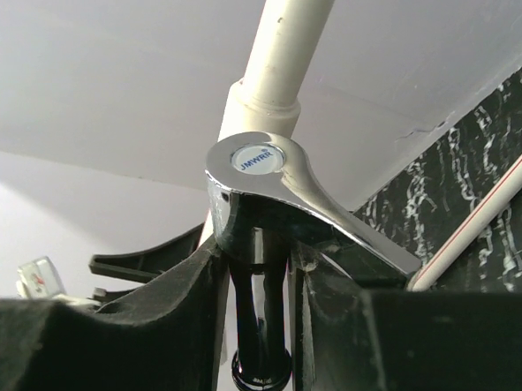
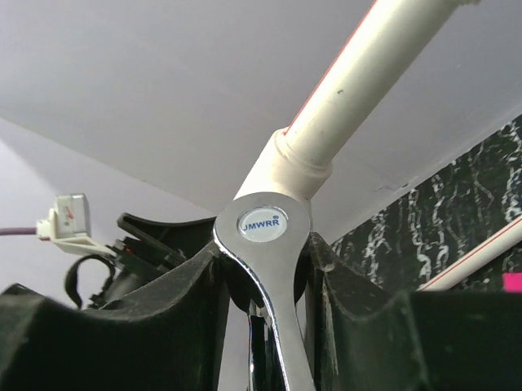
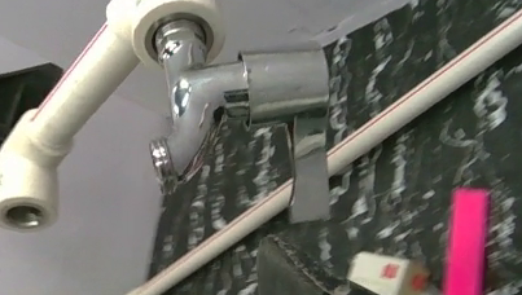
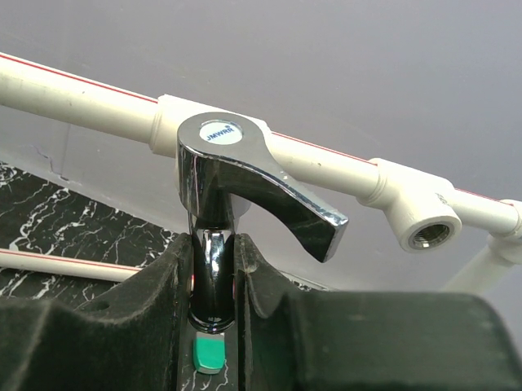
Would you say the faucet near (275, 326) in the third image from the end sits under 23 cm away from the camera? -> yes
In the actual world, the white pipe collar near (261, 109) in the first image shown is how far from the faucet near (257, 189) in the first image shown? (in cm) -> Close to 5 cm.
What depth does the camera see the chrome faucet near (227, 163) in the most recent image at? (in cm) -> Estimated at 11 cm.
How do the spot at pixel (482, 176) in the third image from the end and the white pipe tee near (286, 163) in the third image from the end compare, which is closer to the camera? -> The white pipe tee near (286, 163) in the third image from the end is the nearer one.
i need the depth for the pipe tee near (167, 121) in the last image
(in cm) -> Somewhere near 18 cm.
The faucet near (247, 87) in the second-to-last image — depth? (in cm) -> It's 19 cm away.
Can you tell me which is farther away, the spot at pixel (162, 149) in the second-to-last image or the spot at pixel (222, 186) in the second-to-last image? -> The spot at pixel (222, 186) in the second-to-last image is more distant.
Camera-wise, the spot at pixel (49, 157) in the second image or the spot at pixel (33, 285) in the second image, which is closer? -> The spot at pixel (33, 285) in the second image sits closer.
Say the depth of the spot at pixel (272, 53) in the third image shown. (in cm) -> Close to 20 cm.
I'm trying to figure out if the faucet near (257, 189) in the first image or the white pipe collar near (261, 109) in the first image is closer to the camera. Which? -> It's the faucet.
